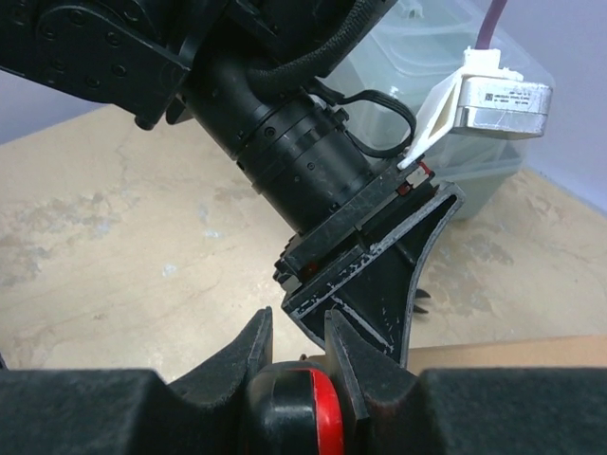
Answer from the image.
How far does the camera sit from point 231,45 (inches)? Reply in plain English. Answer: Point 231,45 sits about 7.4 in away.
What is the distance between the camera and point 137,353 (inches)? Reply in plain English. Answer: 16.3 in, roughly.
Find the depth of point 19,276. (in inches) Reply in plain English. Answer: 18.1 in or so.
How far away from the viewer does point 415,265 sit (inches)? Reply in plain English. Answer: Maybe 7.8 in.
